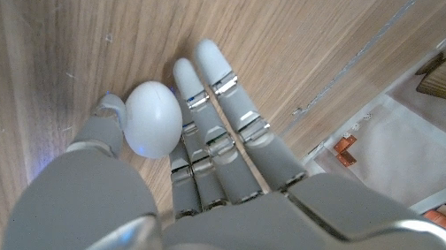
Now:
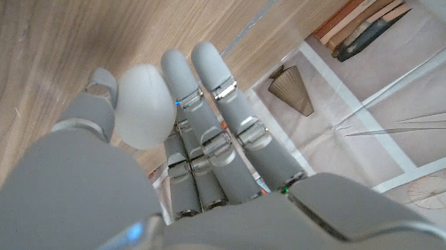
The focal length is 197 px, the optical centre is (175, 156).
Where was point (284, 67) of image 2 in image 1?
[444, 55]
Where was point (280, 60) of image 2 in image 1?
[434, 47]
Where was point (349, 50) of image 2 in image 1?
out of view
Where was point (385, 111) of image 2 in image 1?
out of view
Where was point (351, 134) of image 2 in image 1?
out of view
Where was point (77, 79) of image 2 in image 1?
hidden
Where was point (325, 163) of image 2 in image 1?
out of view
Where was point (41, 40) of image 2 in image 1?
hidden
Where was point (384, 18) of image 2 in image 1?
out of view
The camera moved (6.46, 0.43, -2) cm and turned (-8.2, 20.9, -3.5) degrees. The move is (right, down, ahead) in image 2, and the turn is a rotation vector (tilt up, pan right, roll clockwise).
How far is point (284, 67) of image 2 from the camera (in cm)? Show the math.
Match in image 1: (444, 55)
Lens distortion: small, but non-square pixels can throw off triangulation
Depth ≈ 50.1 cm
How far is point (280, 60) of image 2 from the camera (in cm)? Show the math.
Match in image 1: (434, 47)
Lens distortion: small, but non-square pixels can throw off triangulation
Depth ≈ 50.3 cm
